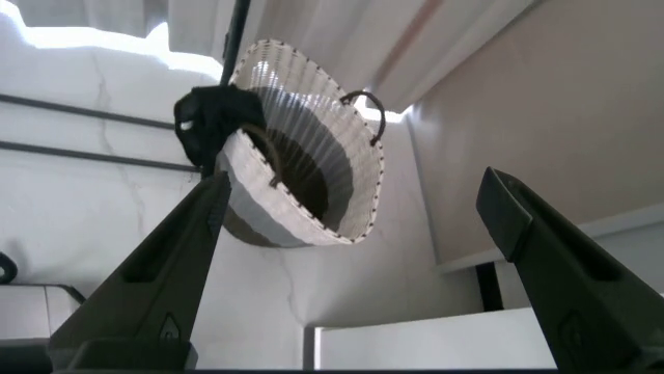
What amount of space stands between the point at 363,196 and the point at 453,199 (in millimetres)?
634

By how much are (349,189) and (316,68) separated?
33.3cm

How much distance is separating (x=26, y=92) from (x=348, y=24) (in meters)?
0.962

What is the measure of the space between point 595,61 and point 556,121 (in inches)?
7.26

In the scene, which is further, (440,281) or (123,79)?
(440,281)

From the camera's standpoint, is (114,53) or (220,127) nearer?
(220,127)

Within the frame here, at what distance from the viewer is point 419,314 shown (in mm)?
1234

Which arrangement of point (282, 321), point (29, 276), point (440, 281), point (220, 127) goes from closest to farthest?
point (220, 127)
point (29, 276)
point (282, 321)
point (440, 281)

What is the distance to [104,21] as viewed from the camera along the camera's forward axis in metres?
1.027

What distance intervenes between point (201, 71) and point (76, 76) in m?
0.375

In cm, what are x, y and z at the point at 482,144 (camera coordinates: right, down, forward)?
(57.2, -15.9, 123.9)

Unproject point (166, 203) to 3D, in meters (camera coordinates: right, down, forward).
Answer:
(-0.484, 0.046, 1.001)

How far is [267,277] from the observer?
3.433ft

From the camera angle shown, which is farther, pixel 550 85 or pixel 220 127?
pixel 550 85

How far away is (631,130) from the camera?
867 millimetres

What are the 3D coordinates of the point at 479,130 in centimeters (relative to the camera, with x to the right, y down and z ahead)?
(57.0, -21.6, 126.0)

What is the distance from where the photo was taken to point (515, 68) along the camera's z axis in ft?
3.817

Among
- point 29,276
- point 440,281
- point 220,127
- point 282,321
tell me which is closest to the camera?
point 220,127

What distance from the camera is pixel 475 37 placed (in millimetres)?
1165

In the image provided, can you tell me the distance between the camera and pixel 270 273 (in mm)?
1053

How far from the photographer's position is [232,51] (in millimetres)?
702

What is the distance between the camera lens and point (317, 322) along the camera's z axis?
3.485ft

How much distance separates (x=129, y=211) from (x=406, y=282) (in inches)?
37.63
